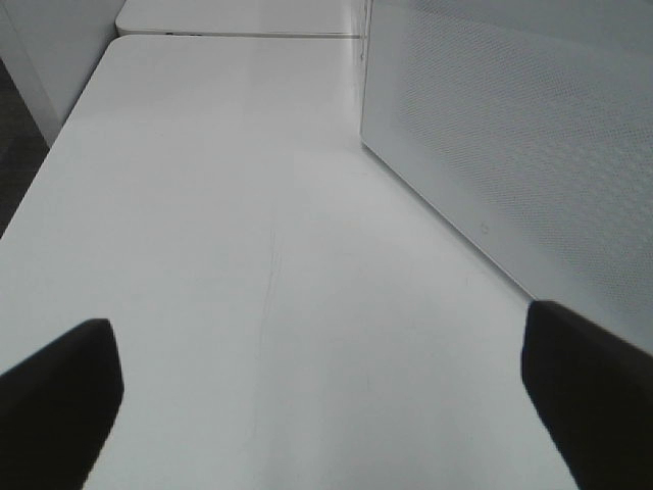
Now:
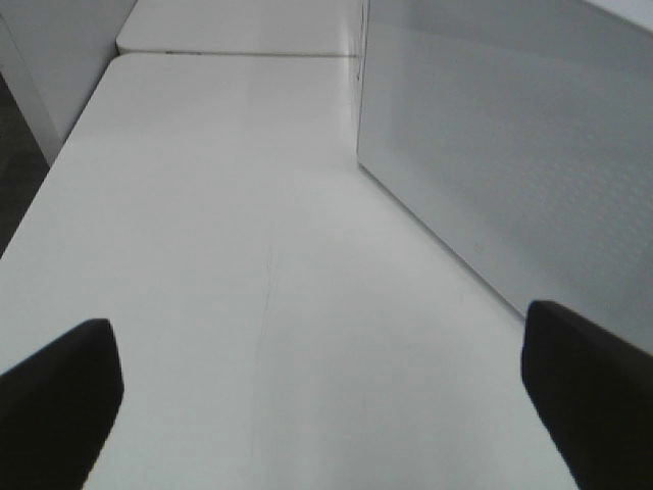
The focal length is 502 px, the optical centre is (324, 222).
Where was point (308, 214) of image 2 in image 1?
[312, 198]
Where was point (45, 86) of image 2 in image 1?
[44, 67]
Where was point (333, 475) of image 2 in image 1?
[339, 457]
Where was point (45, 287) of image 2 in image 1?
[47, 271]
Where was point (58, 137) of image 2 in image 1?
[58, 118]
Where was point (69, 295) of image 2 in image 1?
[72, 279]
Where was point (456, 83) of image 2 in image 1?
[464, 61]
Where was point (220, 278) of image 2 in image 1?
[224, 261]
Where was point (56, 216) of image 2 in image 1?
[57, 200]
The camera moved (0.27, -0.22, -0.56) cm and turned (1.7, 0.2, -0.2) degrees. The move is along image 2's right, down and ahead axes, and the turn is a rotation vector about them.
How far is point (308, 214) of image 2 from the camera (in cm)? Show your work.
Same point in image 1: (312, 198)
Lens distortion: small
Without the rotation = (312, 198) rotated by (-1.7, -0.2, 0.2) degrees = (310, 213)
Parallax in x = 310 − 308 = 2 px, too small to triangulate
Depth ≈ 51.4 cm
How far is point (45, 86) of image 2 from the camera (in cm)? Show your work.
Same point in image 1: (44, 67)
Lens distortion: small
Without the rotation = (44, 67) rotated by (-1.7, -0.2, 0.2) degrees = (45, 82)
Parallax in y = 82 − 86 = -4 px, too small to triangulate
Depth ≈ 54.7 cm
